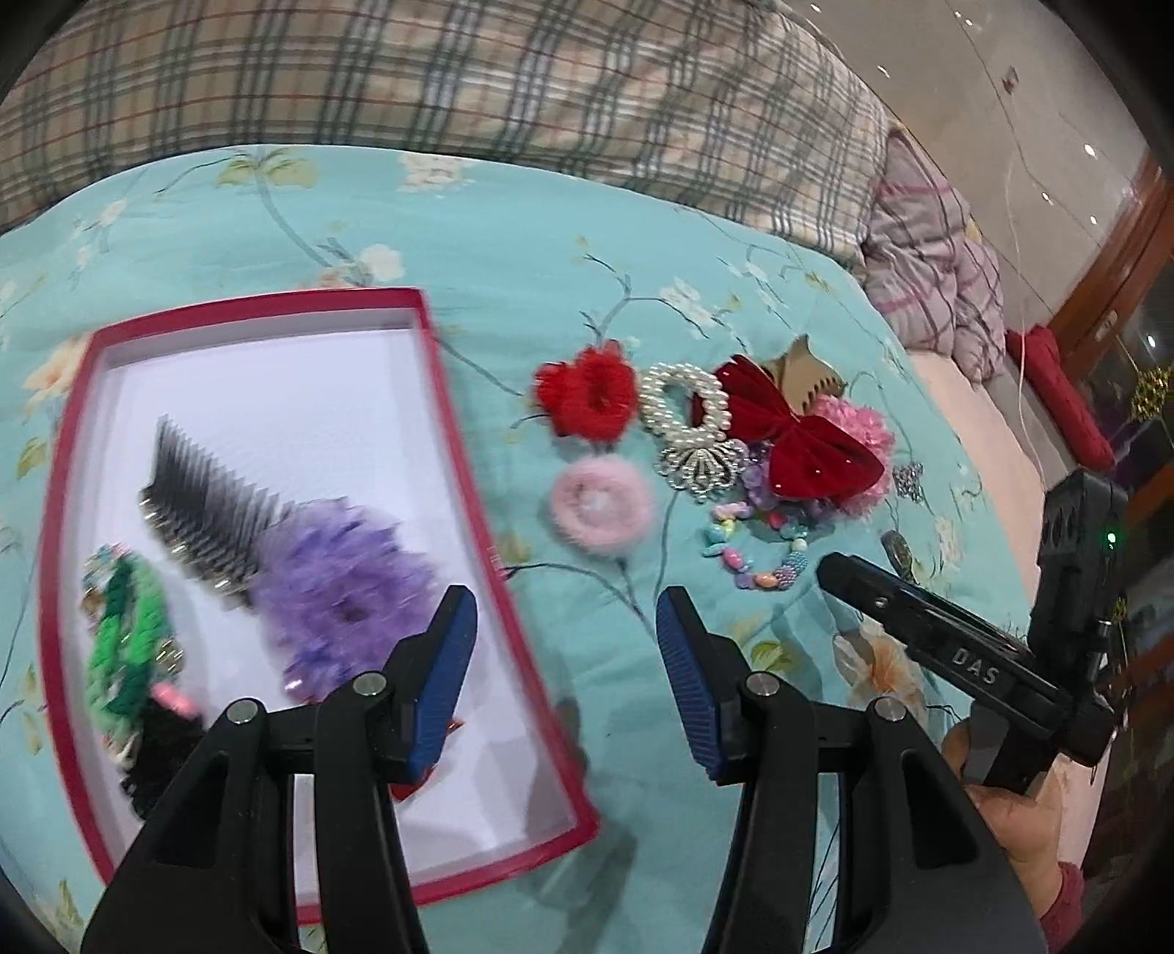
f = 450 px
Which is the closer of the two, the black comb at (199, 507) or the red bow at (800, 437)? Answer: The black comb.
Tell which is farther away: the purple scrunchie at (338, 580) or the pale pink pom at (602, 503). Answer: The pale pink pom.
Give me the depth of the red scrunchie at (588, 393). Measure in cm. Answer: Roughly 23.6 cm.
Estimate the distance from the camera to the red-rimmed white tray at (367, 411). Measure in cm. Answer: Roughly 21.4 cm.
